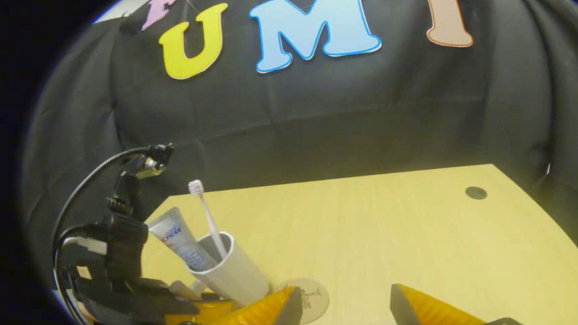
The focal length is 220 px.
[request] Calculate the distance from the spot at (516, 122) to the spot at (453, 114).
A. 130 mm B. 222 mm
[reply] B.
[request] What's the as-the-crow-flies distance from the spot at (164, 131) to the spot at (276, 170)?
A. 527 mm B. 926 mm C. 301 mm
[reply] A.
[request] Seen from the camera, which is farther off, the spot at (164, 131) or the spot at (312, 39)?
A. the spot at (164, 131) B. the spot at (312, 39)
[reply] A.
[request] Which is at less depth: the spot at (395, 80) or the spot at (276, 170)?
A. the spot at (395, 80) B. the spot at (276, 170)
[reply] A.
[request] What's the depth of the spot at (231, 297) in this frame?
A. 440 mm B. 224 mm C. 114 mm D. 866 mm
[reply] B.
